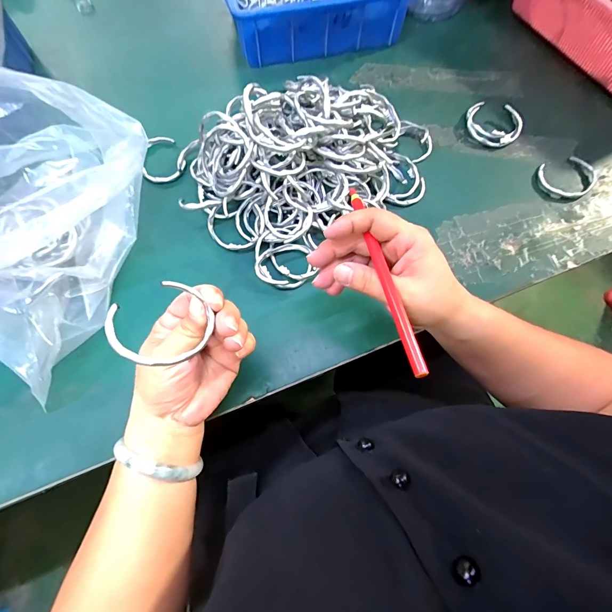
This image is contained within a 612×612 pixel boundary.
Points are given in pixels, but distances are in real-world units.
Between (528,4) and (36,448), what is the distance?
30.38 inches

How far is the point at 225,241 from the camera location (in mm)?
368

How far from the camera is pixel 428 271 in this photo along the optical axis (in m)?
0.241

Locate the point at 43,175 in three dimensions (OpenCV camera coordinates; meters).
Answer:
(-0.252, -0.125, 0.315)

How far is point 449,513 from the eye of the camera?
0.548ft

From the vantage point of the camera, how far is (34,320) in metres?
0.269

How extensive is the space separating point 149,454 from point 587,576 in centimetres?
25.0

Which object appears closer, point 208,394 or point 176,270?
point 208,394

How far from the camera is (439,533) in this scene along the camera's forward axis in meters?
0.160

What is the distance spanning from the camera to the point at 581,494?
162 mm

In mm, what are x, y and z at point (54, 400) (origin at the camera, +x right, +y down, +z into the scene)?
(-239, 90, 312)

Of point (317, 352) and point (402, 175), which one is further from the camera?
point (402, 175)

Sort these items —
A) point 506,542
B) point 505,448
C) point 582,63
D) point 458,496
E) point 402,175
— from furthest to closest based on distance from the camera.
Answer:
1. point 582,63
2. point 402,175
3. point 505,448
4. point 458,496
5. point 506,542

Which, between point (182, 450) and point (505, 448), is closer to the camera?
point (505, 448)

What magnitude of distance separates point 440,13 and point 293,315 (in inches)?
19.63

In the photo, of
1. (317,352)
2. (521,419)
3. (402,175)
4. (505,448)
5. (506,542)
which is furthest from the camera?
(402,175)

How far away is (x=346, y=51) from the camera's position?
459mm

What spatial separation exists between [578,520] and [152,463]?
251mm

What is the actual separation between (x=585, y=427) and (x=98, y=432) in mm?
382

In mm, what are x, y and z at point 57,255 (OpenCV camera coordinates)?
(-246, -50, 325)

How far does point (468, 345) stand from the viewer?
27.1cm

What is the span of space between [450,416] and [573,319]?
1.207 meters

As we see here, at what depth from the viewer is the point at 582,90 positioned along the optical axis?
0.438 m
